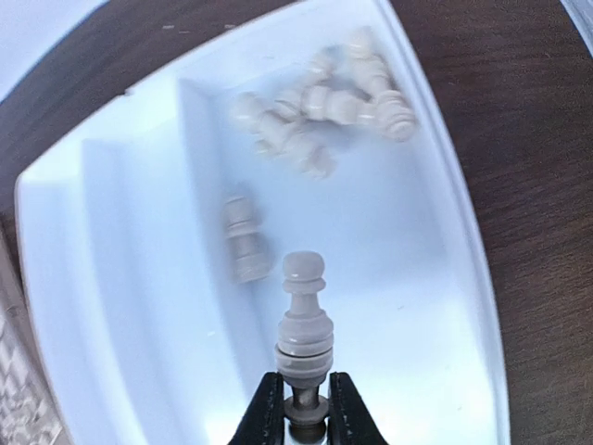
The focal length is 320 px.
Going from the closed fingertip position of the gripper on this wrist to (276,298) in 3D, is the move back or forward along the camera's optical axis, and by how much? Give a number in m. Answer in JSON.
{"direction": "forward", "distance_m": 0.060}

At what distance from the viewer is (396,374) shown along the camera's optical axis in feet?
0.443

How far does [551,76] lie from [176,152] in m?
0.221

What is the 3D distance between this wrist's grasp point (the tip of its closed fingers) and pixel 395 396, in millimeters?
70

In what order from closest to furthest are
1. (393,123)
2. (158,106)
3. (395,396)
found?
(393,123)
(395,396)
(158,106)

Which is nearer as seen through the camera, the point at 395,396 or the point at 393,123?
the point at 393,123

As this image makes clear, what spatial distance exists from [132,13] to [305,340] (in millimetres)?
288

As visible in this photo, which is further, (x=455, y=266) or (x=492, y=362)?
(x=455, y=266)

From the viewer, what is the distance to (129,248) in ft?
0.589

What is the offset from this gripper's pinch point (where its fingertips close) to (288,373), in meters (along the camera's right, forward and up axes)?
(-0.005, -0.013, 0.012)

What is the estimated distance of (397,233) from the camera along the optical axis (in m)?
0.138

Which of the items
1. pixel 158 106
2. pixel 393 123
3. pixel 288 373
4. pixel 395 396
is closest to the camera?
pixel 288 373

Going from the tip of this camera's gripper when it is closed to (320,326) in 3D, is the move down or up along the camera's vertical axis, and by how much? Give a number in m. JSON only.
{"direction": "up", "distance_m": 0.026}

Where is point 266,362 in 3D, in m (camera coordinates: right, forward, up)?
(-0.018, 0.153, -0.075)

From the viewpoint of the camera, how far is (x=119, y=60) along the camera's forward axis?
202 millimetres

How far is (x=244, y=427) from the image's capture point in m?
0.062

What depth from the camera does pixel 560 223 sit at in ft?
0.393

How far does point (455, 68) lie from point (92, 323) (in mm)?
287

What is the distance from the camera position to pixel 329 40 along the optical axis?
0.139 meters

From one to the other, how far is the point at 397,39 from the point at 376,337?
0.430 feet

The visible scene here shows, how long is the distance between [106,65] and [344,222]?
233mm

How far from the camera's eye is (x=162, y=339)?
0.170 metres

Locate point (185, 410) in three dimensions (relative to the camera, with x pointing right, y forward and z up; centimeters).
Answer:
(-7.3, 16.4, -12.0)

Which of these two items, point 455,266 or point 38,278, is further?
point 38,278

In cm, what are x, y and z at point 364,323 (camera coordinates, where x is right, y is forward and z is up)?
(3.0, 14.1, -4.9)

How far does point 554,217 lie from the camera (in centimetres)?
12.1

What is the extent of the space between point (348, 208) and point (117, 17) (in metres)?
0.269
